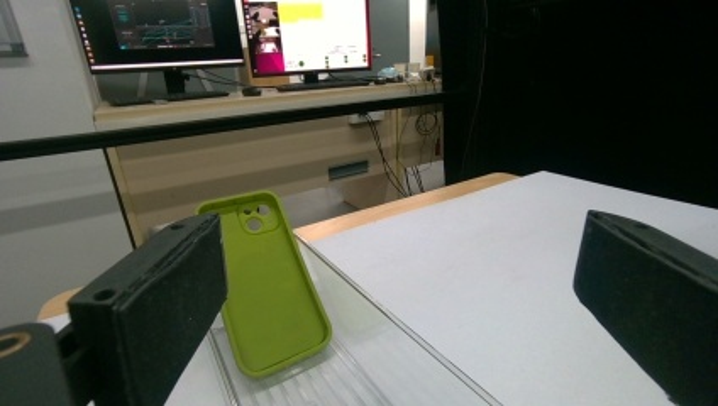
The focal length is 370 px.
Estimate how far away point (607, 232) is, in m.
0.08
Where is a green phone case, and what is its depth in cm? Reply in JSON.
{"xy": [278, 325], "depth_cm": 29.2}
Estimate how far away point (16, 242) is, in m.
1.14
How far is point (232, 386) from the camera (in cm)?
26.7
